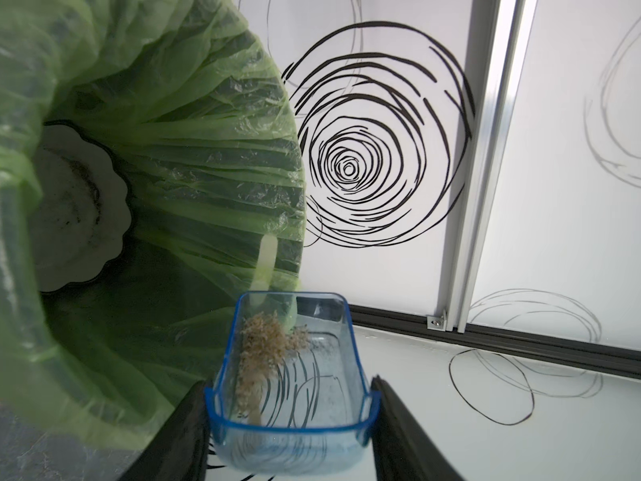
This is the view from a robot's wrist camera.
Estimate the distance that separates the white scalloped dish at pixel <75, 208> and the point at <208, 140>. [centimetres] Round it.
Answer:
Approx. 17 centimetres
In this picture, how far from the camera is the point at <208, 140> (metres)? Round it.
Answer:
Approx. 0.21 metres
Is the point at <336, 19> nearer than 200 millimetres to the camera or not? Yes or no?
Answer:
No
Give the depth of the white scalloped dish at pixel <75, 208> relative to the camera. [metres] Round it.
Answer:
Approx. 0.25 metres
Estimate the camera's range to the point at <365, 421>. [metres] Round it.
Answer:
Approx. 0.08 metres
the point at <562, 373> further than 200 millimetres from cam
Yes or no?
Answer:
Yes
